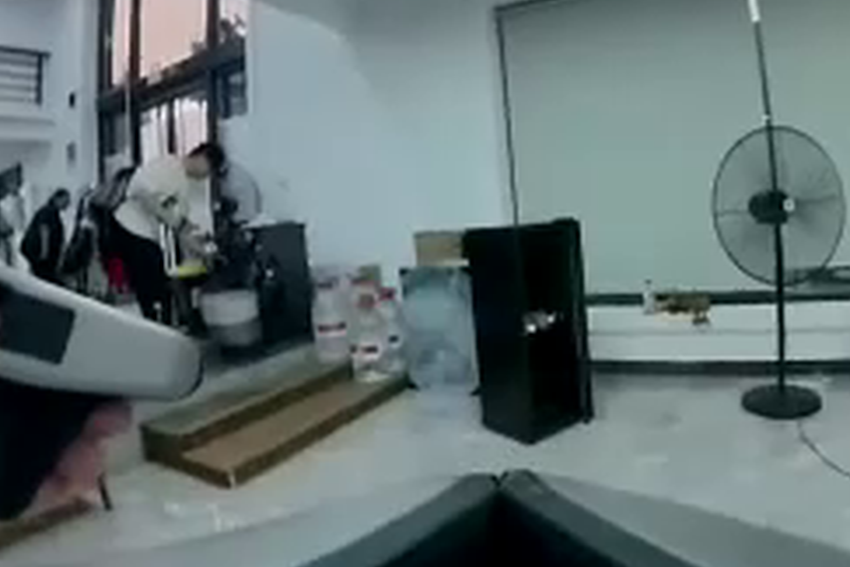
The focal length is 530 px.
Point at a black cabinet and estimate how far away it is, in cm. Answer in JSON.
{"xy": [522, 327], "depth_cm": 238.6}
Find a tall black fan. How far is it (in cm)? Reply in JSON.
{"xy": [774, 208], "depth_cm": 246.1}
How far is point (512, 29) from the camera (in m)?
3.767
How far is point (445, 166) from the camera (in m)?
3.795
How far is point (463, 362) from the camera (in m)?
3.190
